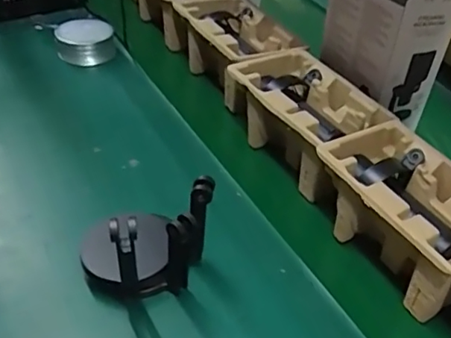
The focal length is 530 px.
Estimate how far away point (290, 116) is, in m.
0.741
